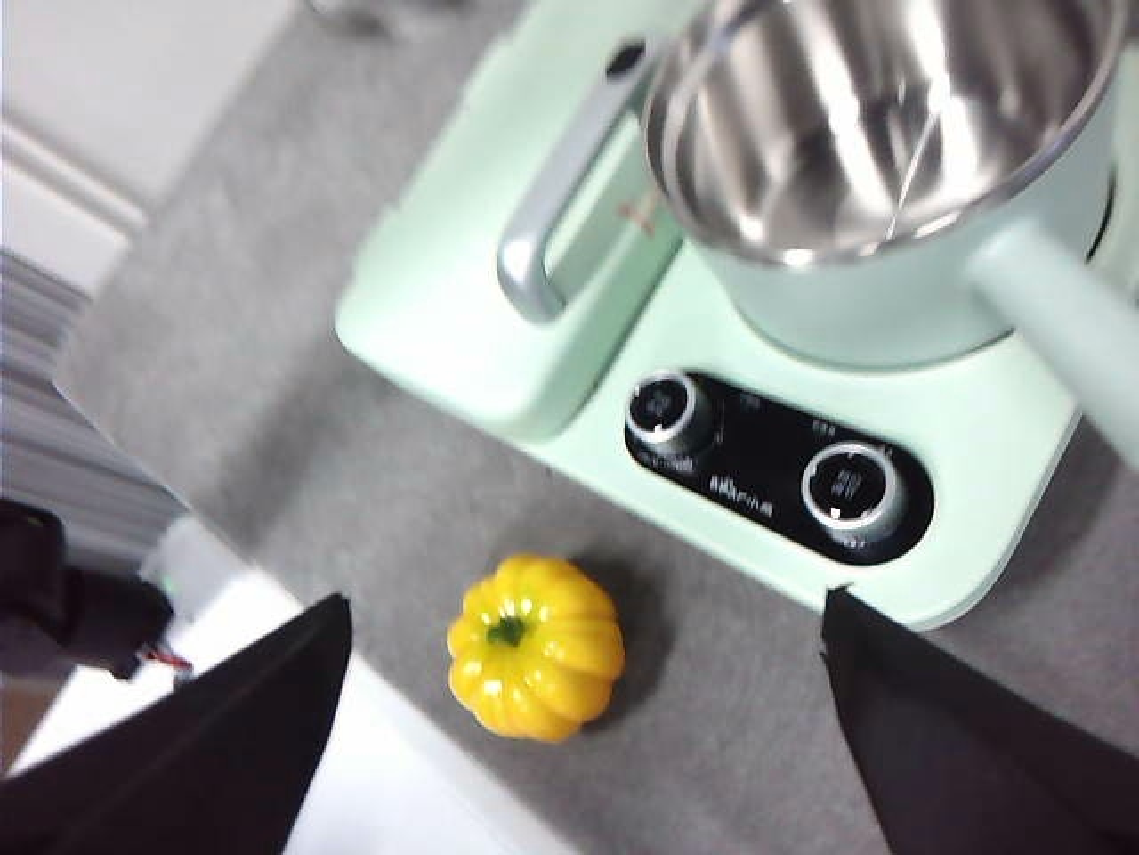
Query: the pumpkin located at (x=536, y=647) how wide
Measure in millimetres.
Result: 84 mm.
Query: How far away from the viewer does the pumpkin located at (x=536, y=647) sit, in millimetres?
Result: 350 mm.
